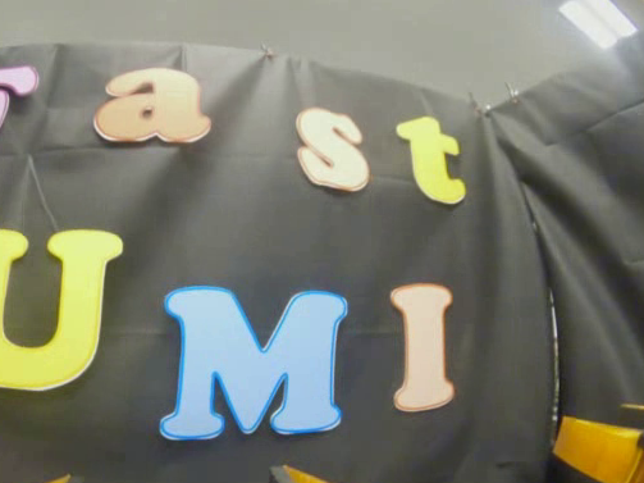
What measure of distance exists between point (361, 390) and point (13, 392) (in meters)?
0.670

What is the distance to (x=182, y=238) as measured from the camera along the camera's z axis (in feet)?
2.406

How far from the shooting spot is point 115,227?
68.8 cm

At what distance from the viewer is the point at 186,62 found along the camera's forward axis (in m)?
0.890

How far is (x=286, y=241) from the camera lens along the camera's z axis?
2.689ft

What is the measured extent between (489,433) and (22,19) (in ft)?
9.794

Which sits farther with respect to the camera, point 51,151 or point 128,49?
point 128,49

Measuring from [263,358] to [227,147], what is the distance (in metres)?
0.493

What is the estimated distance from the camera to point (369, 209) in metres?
0.934

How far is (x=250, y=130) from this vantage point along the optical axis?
880mm

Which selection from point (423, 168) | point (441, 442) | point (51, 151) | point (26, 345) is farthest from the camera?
point (423, 168)

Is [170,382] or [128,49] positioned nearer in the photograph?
[170,382]

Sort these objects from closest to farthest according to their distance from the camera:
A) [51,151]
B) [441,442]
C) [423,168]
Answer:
[51,151] < [441,442] < [423,168]

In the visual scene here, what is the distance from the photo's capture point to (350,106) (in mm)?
1032

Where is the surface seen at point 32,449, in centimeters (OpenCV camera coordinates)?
(-47.0, 40.8, 48.3)

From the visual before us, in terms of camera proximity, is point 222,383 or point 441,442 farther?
point 441,442

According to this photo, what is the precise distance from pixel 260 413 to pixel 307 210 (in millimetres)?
467

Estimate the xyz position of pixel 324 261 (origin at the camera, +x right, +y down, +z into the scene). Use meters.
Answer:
(0.006, 0.047, 0.841)

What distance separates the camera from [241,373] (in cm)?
68.9

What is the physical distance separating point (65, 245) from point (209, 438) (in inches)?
19.10

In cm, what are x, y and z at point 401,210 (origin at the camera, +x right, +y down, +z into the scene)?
(19.4, -8.5, 97.4)

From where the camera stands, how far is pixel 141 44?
0.875 metres

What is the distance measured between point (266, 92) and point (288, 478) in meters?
0.962
